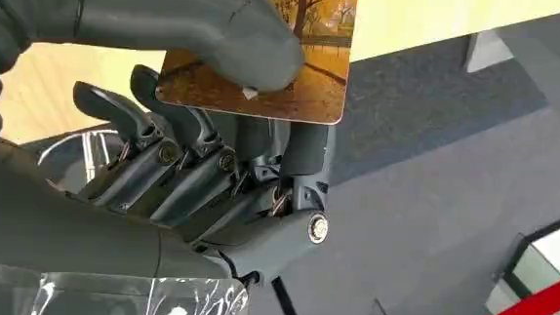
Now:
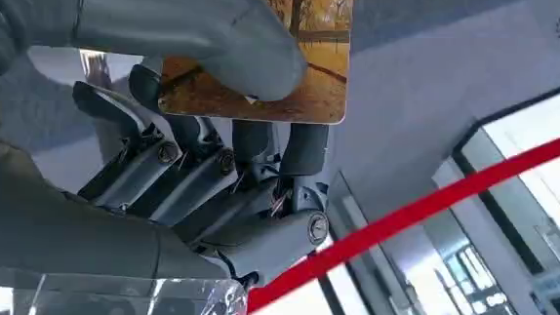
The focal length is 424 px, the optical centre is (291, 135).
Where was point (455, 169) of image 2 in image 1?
[508, 292]
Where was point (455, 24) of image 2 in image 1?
[480, 135]
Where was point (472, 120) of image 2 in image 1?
[519, 237]
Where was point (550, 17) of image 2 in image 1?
out of view
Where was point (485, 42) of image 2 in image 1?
[516, 151]
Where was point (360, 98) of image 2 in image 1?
[389, 217]
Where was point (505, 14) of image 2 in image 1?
[532, 121]
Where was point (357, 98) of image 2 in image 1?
[386, 217]
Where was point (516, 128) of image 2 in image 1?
out of view
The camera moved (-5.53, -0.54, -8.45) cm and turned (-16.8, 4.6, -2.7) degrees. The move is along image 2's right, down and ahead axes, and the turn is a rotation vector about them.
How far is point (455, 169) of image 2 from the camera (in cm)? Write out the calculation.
Match in image 1: (508, 292)
Lens distortion: small
Without the rotation = (508, 292) rotated by (16.8, -4.6, 2.7) degrees = (451, 166)
Parallax in x = 451 - 455 = -4 px, too small to triangulate
Depth by eye ~ 375.5 cm
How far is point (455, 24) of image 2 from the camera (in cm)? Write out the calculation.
Match in image 1: (480, 135)
Lens distortion: small
Without the rotation = (480, 135) rotated by (16.8, -4.6, 2.7) degrees = (450, 18)
Parallax in y = 18 - 24 = -6 px, too small to triangulate
Depth by eye ~ 193.6 cm
